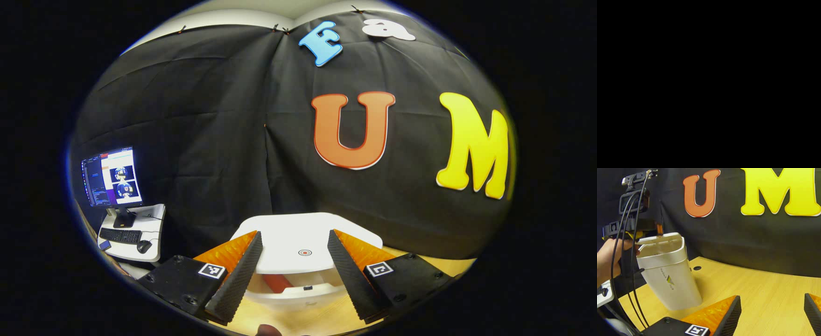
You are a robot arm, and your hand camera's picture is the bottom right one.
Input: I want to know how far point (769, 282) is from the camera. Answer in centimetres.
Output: Along the camera's viewing axis, point (769, 282) is 58.2 centimetres out.
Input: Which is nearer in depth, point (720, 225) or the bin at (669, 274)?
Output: Between point (720, 225) and the bin at (669, 274), the one closer to the camera is the bin at (669, 274).
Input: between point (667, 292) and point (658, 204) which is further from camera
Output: Between point (667, 292) and point (658, 204), the object deeper in the scene is point (658, 204).
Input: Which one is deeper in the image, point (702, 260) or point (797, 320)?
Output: For point (797, 320) versus point (702, 260), the deeper object is point (702, 260).
